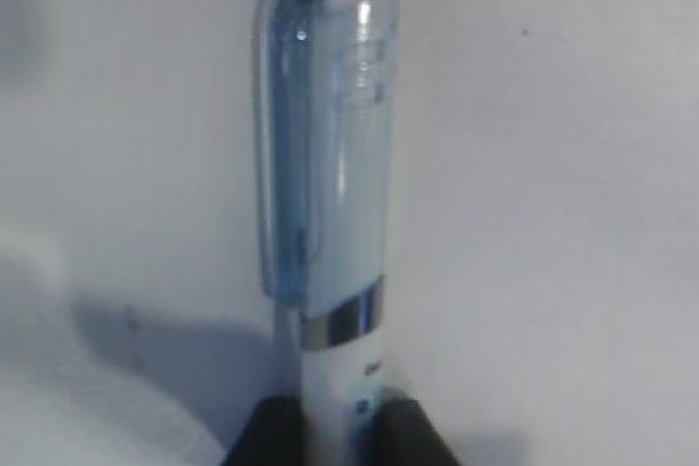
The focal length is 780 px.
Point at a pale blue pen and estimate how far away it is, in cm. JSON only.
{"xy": [328, 12], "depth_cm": 9.4}
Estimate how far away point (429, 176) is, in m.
0.11
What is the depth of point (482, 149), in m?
0.11
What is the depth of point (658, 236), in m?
0.11
